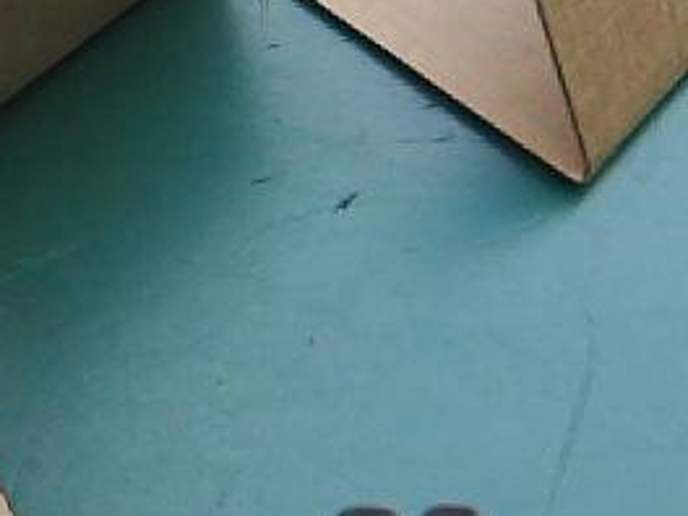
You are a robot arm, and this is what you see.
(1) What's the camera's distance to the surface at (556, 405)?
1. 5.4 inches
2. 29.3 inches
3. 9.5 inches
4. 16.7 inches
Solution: 3
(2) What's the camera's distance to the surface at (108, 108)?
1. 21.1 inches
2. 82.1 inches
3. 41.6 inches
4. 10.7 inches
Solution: 4
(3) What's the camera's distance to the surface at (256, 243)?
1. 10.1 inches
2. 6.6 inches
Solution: 1
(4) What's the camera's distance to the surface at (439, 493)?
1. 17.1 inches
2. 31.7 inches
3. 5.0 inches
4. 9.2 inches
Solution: 4
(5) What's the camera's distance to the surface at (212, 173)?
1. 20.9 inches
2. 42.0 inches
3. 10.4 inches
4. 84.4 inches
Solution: 3
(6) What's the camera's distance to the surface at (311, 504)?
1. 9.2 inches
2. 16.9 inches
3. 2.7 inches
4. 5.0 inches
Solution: 1
